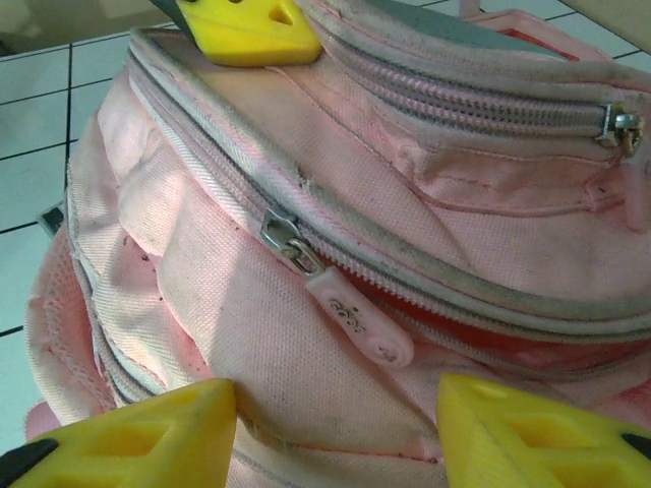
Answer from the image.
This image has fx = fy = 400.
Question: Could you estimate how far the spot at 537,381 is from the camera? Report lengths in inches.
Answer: about 4.0 inches

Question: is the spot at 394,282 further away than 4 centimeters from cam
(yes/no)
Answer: yes

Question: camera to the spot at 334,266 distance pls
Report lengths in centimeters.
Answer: about 8.7 centimeters

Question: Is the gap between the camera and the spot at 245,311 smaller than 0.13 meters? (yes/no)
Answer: yes

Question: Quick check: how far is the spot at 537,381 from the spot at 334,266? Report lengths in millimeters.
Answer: about 63 millimeters

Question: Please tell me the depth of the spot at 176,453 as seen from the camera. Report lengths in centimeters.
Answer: about 6.2 centimeters

